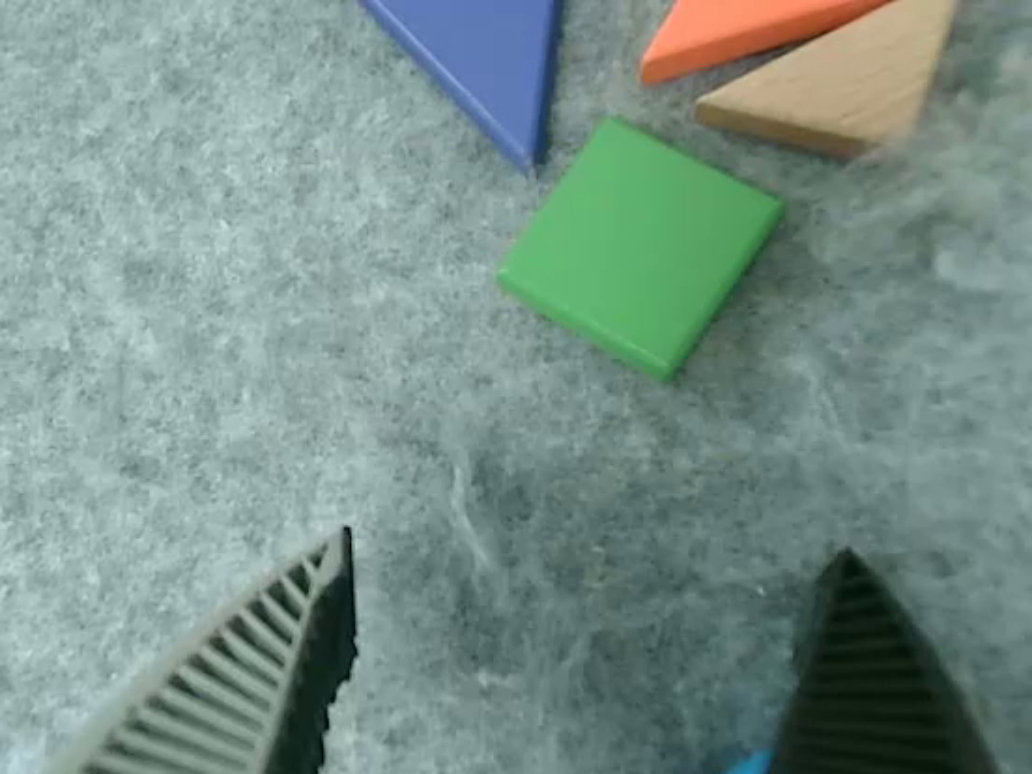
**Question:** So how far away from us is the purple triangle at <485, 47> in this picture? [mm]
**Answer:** The purple triangle at <485, 47> sits about 157 mm away.

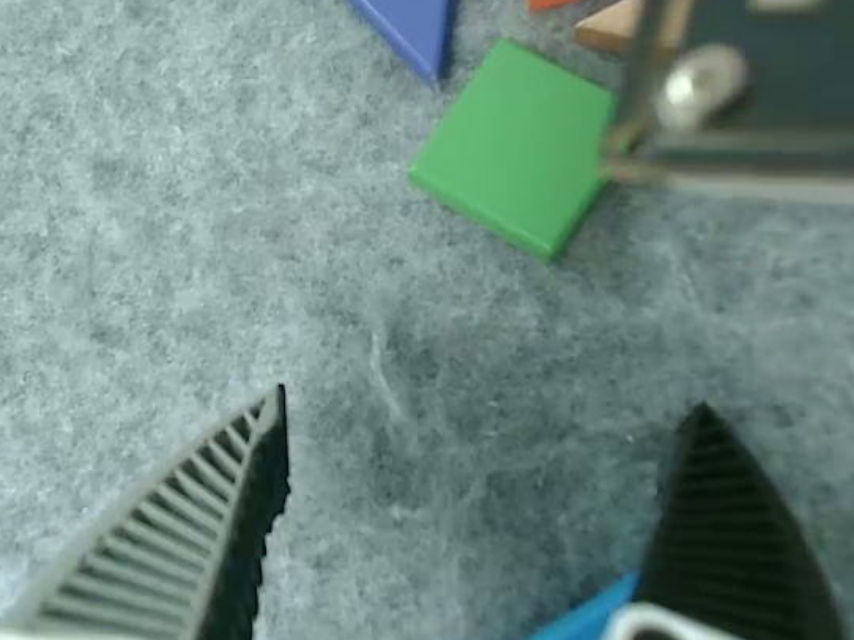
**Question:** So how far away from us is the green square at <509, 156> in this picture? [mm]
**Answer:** The green square at <509, 156> sits about 144 mm away.

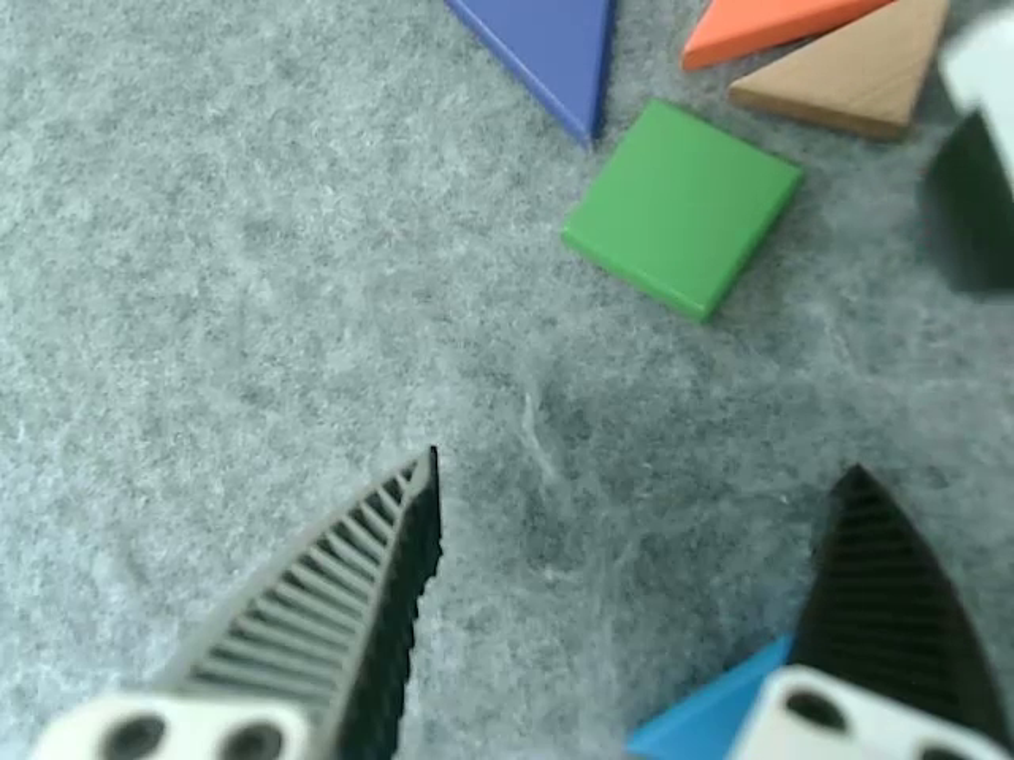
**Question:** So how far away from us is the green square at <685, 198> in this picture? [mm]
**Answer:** The green square at <685, 198> sits about 143 mm away.

